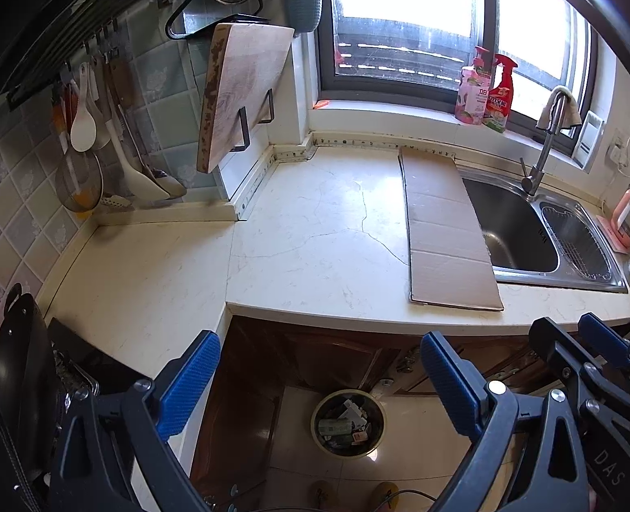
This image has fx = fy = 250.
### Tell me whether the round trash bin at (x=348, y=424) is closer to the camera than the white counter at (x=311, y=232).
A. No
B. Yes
A.

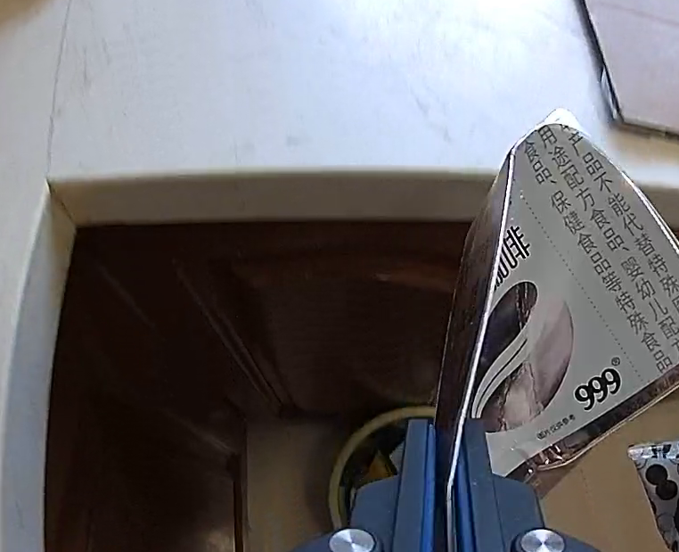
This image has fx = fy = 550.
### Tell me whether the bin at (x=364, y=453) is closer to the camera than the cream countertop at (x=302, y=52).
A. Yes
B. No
B.

